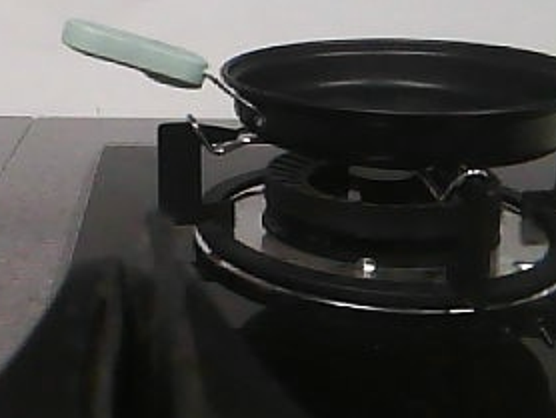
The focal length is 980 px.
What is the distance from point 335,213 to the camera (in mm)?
440

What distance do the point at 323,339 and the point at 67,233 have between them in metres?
0.167

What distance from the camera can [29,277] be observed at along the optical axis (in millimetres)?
445

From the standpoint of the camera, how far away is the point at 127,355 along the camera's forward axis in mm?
108

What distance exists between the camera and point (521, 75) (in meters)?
0.492

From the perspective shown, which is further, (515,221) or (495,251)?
(515,221)

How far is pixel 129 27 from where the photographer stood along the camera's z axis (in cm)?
71.9

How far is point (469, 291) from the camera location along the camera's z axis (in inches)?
16.38

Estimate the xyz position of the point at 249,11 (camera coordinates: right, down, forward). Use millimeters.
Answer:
(-20, -147, 723)

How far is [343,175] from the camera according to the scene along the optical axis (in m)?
0.461

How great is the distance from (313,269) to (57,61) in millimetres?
371

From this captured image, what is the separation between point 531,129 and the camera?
407 mm

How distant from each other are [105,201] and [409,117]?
0.714ft

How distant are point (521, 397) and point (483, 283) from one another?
0.069 metres

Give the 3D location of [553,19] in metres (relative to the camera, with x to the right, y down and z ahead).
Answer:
(0.200, -0.141, 0.748)

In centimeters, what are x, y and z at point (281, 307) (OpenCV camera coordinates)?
(0.1, 4.0, 41.7)

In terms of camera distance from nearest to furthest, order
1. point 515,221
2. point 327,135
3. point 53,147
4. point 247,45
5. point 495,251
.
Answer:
point 327,135 → point 495,251 → point 515,221 → point 53,147 → point 247,45

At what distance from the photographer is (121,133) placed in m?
0.694

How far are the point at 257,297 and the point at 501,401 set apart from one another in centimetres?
11.0

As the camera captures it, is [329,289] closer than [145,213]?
Yes

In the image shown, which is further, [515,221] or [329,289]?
[515,221]

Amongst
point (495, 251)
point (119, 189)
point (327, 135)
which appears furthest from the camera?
point (119, 189)

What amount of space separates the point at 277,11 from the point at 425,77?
0.730 ft
